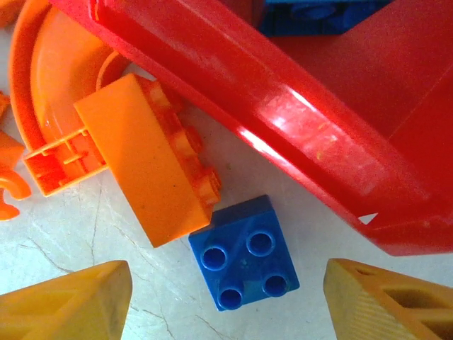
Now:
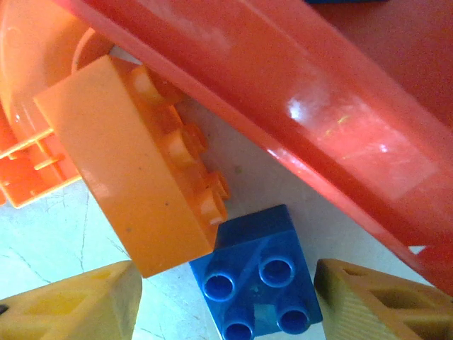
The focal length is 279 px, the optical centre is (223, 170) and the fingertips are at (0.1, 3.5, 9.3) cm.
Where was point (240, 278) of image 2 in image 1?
[232, 251]
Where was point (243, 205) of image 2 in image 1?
[233, 196]
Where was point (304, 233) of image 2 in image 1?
[285, 221]
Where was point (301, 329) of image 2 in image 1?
[281, 292]
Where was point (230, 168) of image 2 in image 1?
[222, 165]
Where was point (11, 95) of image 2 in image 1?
[44, 105]
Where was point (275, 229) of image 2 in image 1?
[259, 211]
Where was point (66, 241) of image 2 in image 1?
[80, 230]
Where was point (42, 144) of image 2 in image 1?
[69, 144]
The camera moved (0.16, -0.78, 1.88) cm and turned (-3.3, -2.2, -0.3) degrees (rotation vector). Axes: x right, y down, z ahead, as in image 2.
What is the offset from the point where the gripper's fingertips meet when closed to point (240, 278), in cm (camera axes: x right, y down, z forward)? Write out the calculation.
In image 1: (232, 251)
Lens distortion: small
Corrected for the turn = (232, 251) rotated by (3.3, 2.2, 0.3) degrees = (242, 234)
Shift in y = 234 - 278 = -44 px
Pixels from centre = 234 - 170 = 64 px
Depth = (focal length · move down - pixels from centre · move ahead) / shift = (279 · (-0.78) - 64 · 1.88) / (-44) = (-217.62 - 120.32) / (-44) = -337.94 / (-44) = 7.7 cm
Right of the camera = (x - centre x) · depth / focal length = (240 - 223) · 7.7 / 279 = 0.5 cm
Down from the camera = (y - centre y) · depth / focal length = (278 - 170) · 7.7 / 279 = 3.0 cm
Offset = (right, down, depth) - fingertips = (0.5, 3.0, 7.7) - (0.1, 3.5, 9.3) = (0.4, -0.5, -1.6) cm
Would closing now pinch that exact spot? maybe
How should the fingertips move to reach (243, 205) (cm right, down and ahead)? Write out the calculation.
In image 1: (233, 196)
Lens distortion: small
Corrected for the turn = (233, 196) rotated by (3.3, 2.2, 0.3) degrees = (244, 180)
Shift in y = 180 - 205 = -25 px
Pixels from centre = 180 - 170 = 10 px
Depth = (focal length · move down - pixels from centre · move ahead) / shift = (279 · (-0.78) - 10 · 1.88) / (-25) = (-217.62 - 18.8) / (-25) = -236.42 / (-25) = 9.5 cm
Right of the camera = (x - centre x) · depth / focal length = (243 - 223) · 9.5 / 279 = 0.7 cm
Down from the camera = (y - centre y) · depth / focal length = (205 - 170) · 9.5 / 279 = 1.2 cm
Offset = (right, down, depth) - fingertips = (0.7, 1.2, 9.5) - (0.1, 3.5, 9.3) = (0.6, -2.3, 0.2) cm
Would closing now pinch that exact spot? no
